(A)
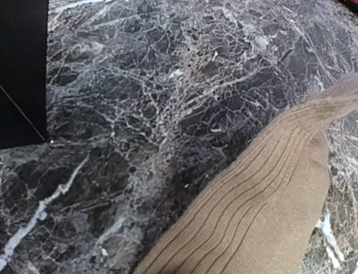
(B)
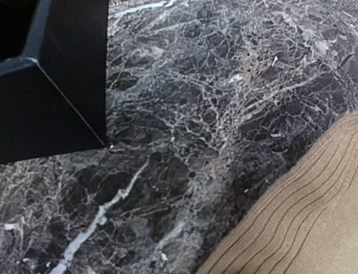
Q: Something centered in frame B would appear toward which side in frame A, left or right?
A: left
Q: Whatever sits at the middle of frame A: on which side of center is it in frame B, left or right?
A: right
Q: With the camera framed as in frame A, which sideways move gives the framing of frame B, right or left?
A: left
